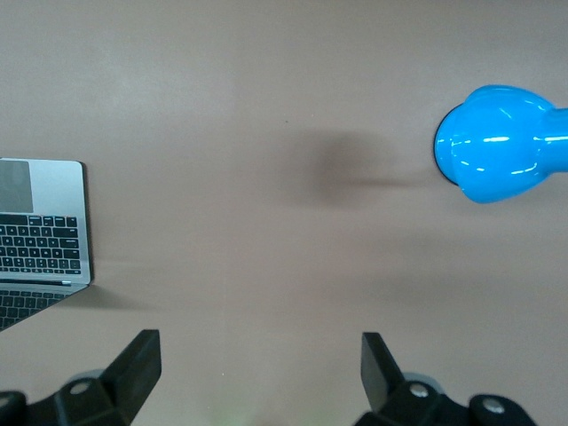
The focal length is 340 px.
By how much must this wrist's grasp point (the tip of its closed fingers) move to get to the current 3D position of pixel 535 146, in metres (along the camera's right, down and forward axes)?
(0.222, -0.117, 0.124)

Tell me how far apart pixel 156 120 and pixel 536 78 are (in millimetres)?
606

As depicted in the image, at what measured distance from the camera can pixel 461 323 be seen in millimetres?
616

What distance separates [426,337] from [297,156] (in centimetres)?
40.1

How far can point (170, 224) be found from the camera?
22.76 inches

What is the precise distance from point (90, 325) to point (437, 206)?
0.644 metres

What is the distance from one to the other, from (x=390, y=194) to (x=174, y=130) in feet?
1.203

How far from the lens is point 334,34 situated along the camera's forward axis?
20.63 inches

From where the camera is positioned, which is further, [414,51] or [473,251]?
[473,251]

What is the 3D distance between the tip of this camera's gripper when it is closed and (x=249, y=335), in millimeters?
484

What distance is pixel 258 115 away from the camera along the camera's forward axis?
1.791 feet

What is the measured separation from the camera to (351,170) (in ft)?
1.848

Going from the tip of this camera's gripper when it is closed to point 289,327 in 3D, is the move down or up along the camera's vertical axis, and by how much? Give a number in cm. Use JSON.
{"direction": "down", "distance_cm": 14.2}

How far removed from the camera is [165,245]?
1.919 feet

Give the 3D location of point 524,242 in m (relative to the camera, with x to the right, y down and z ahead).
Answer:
(0.411, 0.049, 0.588)

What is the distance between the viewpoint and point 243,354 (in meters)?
0.625

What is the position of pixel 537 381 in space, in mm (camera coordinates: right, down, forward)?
(471, 313, 639)

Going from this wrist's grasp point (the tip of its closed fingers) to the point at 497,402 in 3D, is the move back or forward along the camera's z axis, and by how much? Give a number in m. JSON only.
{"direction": "back", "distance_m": 0.069}

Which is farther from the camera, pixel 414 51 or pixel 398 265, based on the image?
pixel 398 265

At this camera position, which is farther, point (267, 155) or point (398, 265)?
point (398, 265)

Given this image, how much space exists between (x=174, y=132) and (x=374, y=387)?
510 millimetres

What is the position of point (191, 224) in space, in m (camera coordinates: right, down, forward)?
(-0.160, 0.018, 0.578)

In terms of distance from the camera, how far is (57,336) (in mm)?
616

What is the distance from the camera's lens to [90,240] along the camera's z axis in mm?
581

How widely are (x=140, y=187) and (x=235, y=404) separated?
436 mm
